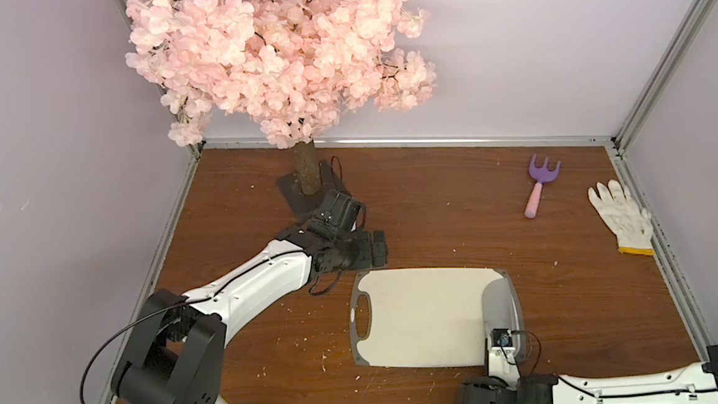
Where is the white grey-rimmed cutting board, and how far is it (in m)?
(424, 318), 0.918 m
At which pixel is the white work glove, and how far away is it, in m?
(632, 226), 1.053 m
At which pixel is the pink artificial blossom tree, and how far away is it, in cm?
(286, 43), 73.6 cm
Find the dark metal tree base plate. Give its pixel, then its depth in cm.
(304, 205), 110.6 cm
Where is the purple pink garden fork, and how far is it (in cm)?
(544, 174), 115.1 cm
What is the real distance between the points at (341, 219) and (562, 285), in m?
0.543
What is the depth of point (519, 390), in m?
0.607
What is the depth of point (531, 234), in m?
1.058
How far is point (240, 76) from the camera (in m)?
0.723
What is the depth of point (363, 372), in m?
0.849
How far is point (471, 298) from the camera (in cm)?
94.4
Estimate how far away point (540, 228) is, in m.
1.052
